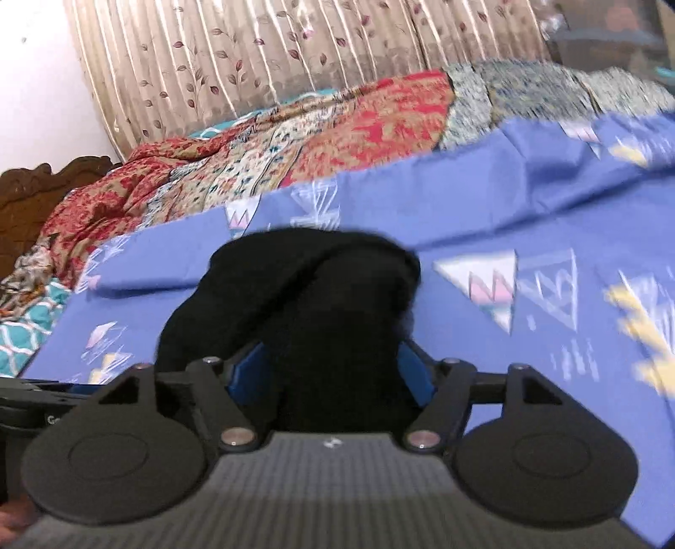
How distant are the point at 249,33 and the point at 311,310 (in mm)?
1220

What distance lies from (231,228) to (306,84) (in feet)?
2.79

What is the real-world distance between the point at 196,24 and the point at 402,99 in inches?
39.40

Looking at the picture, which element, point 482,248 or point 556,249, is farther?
point 482,248

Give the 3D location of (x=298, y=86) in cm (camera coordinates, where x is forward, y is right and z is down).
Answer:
(106.4, -12.3, -70.9)

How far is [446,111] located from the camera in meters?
0.49

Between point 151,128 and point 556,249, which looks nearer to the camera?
point 556,249

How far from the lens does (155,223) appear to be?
2.120 feet

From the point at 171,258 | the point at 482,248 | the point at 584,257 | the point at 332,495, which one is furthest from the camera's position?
the point at 171,258

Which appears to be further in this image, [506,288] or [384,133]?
[384,133]

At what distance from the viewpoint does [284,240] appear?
0.879 feet

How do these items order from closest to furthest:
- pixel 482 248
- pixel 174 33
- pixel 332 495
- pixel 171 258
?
pixel 332 495 → pixel 482 248 → pixel 171 258 → pixel 174 33

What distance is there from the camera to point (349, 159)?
46.1 cm

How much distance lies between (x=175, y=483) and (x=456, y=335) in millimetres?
232

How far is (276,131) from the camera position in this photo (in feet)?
2.26

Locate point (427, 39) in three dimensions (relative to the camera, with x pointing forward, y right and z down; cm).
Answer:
(87.9, 35.7, -84.1)

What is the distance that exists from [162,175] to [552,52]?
53.75 inches

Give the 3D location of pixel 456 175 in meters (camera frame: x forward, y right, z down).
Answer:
(0.363, 0.159, -0.120)

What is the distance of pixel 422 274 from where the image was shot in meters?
0.31

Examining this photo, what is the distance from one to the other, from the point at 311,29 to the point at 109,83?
3.388 feet

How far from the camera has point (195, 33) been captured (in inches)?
36.65

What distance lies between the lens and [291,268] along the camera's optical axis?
9.16 inches

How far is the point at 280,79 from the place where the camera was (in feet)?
3.44
